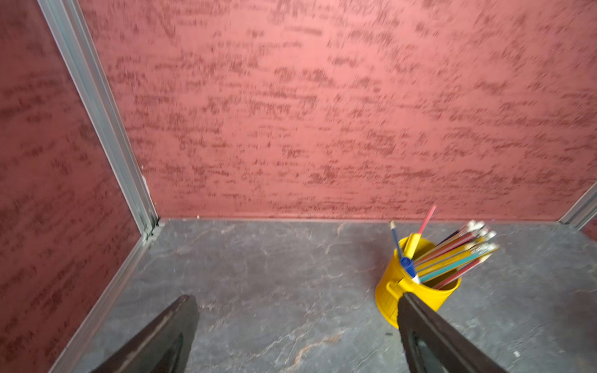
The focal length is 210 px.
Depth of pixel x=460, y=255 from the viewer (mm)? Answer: Looks like 291 mm.
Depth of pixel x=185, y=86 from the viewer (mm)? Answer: Looks like 387 mm.
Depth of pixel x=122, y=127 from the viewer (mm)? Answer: Looks like 415 mm.
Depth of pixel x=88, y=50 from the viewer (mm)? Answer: Looks like 343 mm.
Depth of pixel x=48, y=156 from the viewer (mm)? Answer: Looks like 307 mm.
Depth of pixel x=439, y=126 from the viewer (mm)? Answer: Looks like 458 mm.
